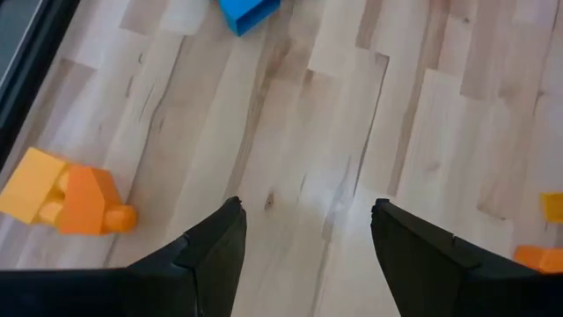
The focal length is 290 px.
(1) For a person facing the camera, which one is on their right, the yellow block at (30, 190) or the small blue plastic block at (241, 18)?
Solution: the yellow block
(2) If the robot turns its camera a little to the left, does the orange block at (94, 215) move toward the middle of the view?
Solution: yes
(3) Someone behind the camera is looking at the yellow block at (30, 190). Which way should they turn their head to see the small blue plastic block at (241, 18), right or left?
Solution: right
